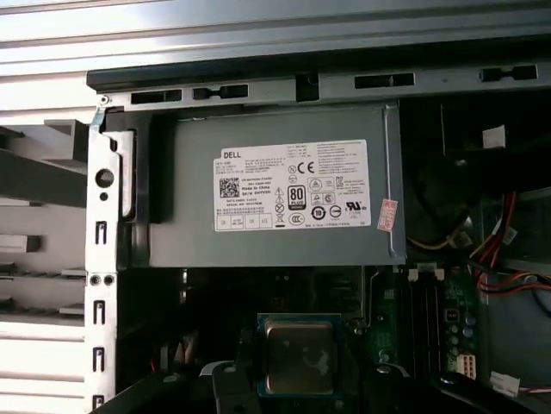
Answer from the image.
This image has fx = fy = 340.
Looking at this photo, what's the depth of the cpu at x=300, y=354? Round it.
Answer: The distance between the camera and the cpu at x=300, y=354 comes out to 15 centimetres.
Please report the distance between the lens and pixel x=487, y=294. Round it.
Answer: From the viewpoint of this photo, pixel x=487, y=294 is 27 centimetres away.
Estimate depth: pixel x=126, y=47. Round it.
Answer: From the lens, pixel x=126, y=47 is about 36 centimetres away.
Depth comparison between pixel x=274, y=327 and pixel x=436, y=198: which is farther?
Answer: Comparing pixel x=274, y=327 with pixel x=436, y=198, the object at greater depth is pixel x=436, y=198.
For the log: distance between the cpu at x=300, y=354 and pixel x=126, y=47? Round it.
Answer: Straight-line distance, the cpu at x=300, y=354 to pixel x=126, y=47: 36 centimetres.
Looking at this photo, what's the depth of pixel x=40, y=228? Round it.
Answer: Looking through the camera, pixel x=40, y=228 is about 35 centimetres away.
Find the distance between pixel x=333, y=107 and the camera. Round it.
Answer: Relative to the camera, pixel x=333, y=107 sits at a depth of 17 centimetres.
